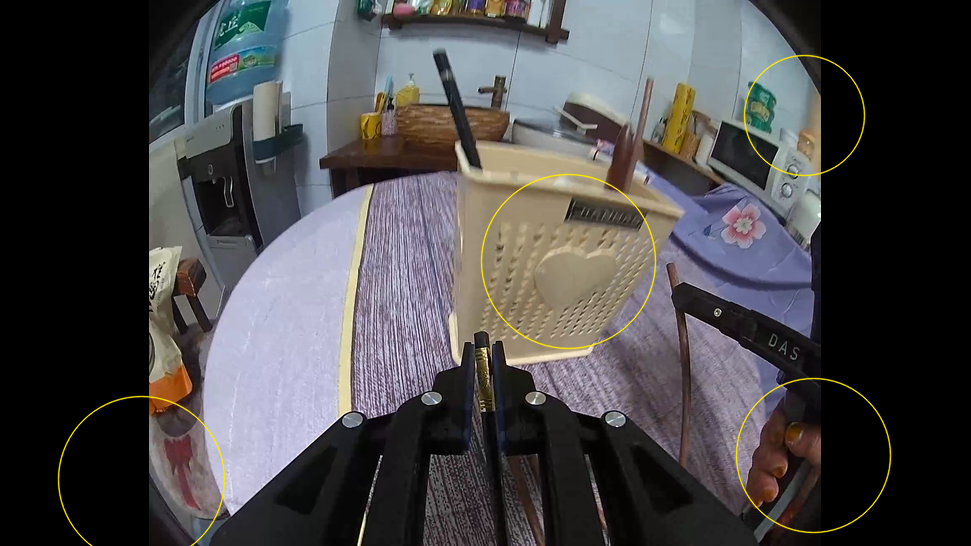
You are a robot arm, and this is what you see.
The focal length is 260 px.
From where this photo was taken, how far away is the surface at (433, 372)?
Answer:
about 8 inches
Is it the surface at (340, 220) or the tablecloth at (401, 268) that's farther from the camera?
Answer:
the surface at (340, 220)
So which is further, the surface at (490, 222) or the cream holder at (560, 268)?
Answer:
the cream holder at (560, 268)
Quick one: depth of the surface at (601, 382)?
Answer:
about 8 inches
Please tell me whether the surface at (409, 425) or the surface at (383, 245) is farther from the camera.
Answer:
the surface at (383, 245)
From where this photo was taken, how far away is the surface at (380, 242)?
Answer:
about 12 inches
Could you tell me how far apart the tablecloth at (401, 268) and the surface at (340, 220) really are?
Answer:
about 6 inches
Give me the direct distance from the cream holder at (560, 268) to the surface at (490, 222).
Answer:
about 2 inches
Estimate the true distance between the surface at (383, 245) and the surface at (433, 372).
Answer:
about 7 inches
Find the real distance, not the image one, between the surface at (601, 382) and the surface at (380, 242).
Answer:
about 12 inches
